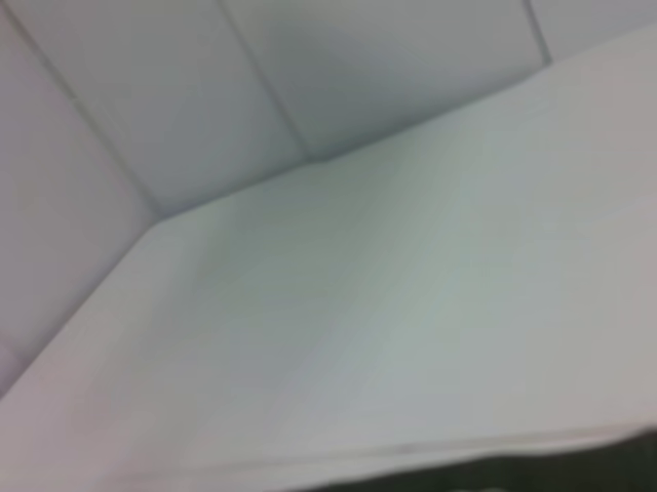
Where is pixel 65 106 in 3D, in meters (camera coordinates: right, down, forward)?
(-0.471, -0.250, 1.101)

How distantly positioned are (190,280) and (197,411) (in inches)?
12.81

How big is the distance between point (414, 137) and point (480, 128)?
0.387 feet

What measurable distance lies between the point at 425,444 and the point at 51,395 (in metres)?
0.600

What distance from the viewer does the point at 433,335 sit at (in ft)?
1.672

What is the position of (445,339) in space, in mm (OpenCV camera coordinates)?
(89, 73, 498)

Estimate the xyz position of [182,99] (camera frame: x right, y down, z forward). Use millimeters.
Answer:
(-249, -245, 1027)

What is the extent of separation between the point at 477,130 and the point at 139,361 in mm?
513

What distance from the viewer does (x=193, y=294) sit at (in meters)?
0.852

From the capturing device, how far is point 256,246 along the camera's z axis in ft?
2.851

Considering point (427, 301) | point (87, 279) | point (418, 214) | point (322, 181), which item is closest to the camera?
point (427, 301)

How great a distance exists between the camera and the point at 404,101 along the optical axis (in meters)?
0.909

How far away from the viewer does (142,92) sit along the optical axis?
1.043 m

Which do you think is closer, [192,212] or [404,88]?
[404,88]

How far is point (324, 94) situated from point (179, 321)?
1.311 ft

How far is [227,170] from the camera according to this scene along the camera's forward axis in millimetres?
1100

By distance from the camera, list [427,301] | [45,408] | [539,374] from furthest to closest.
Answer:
[45,408], [427,301], [539,374]

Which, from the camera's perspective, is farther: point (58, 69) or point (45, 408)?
point (58, 69)

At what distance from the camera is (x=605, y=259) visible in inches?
18.84

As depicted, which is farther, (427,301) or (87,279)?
(87,279)

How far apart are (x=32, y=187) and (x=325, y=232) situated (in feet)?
1.816

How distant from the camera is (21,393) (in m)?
0.894

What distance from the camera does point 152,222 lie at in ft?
4.025
